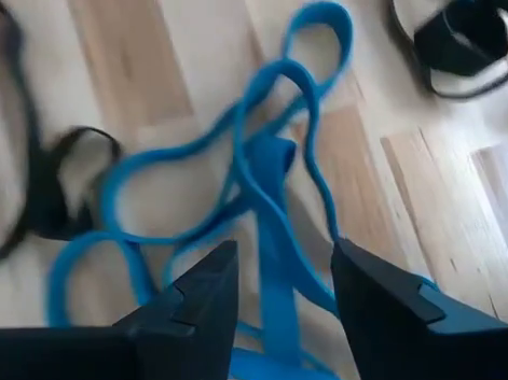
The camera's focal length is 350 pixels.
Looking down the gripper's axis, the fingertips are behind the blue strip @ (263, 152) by 0.05 m.
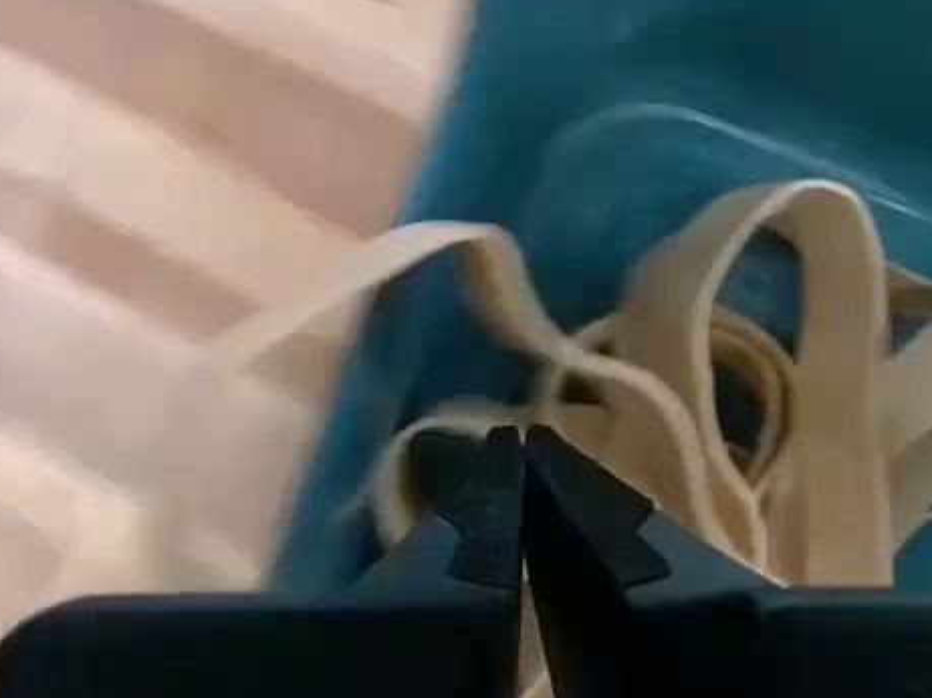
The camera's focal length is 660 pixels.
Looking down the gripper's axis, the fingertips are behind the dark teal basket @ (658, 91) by 0.08 m.
